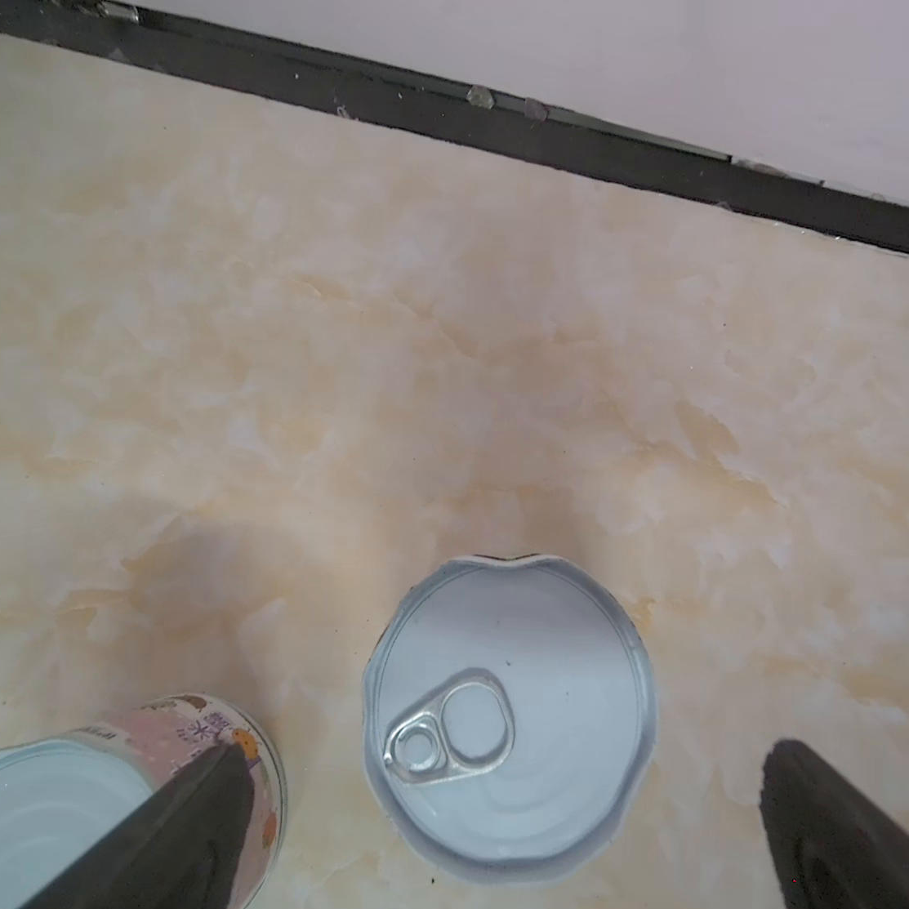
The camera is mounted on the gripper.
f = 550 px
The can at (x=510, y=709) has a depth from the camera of 5 inches.
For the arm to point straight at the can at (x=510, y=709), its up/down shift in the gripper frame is 1 inch down.
